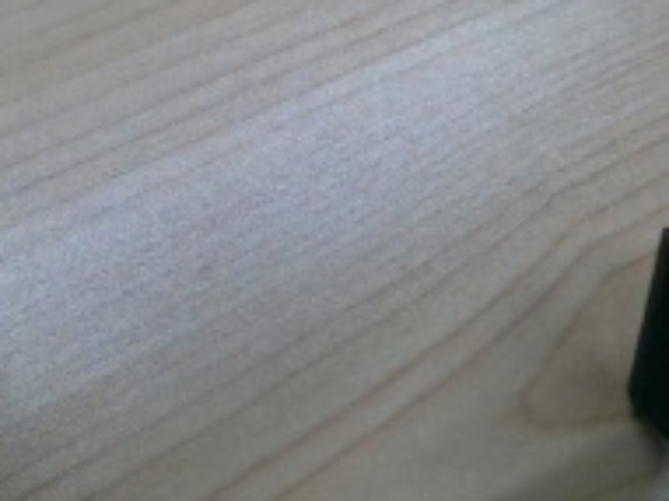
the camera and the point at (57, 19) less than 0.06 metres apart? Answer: No
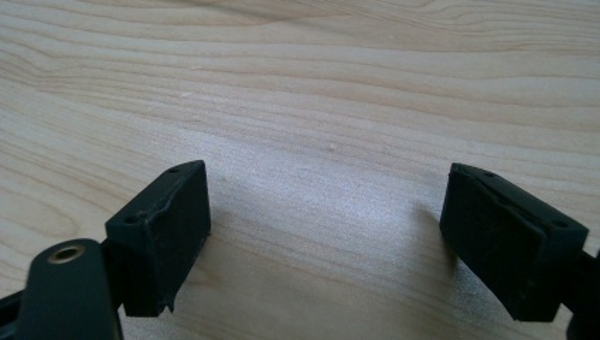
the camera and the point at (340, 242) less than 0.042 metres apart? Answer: No
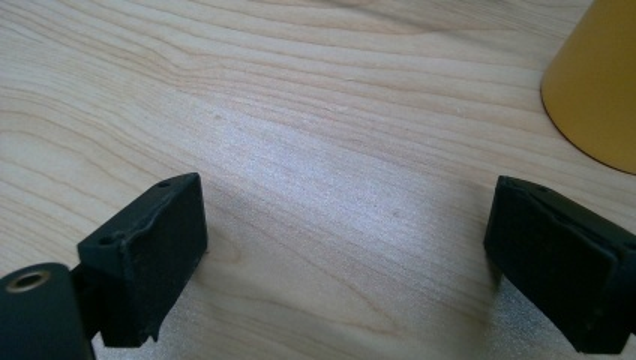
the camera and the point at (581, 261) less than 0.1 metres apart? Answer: Yes
